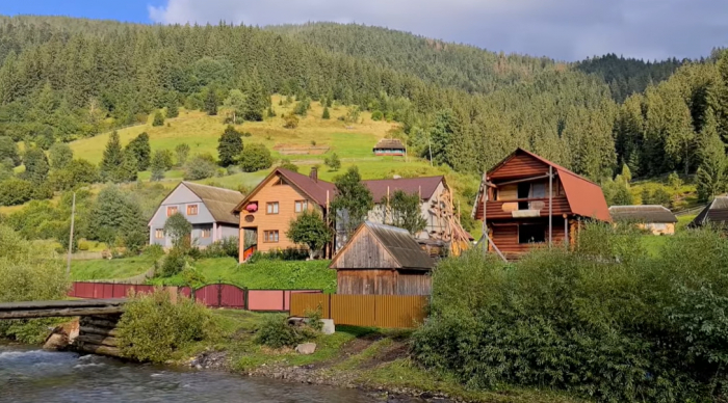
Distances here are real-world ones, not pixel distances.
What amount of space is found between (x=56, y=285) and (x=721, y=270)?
34908 millimetres

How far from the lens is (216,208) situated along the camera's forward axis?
68.2 metres

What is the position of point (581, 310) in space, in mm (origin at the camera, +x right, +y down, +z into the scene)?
(6632, 3308, 17938)

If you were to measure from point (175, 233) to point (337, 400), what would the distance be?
49.1 meters

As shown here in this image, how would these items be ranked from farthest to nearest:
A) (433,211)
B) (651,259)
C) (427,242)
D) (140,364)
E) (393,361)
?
(433,211) → (427,242) → (140,364) → (393,361) → (651,259)

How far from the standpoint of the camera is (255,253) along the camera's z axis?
53469 millimetres

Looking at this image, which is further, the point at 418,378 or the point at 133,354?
the point at 133,354

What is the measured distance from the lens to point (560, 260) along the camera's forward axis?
19.2 metres

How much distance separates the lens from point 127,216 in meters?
77.2

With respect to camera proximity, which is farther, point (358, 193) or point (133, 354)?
point (358, 193)

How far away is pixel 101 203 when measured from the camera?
77375mm

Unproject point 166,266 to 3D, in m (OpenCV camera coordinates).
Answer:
(-16.82, 5.55, 50.28)

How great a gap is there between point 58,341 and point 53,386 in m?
10.9

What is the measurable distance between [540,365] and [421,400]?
12.9 ft

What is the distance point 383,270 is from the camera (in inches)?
1262

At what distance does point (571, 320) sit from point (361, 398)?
729cm

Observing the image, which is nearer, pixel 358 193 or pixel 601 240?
pixel 601 240

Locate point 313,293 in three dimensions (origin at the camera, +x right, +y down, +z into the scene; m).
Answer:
(-2.57, 4.69, 30.02)

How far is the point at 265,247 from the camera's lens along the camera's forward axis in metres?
55.2

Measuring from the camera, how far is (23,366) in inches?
1011

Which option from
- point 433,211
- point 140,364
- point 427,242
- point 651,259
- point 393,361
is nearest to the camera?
point 651,259

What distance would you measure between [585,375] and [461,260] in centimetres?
612

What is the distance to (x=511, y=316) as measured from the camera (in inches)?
776
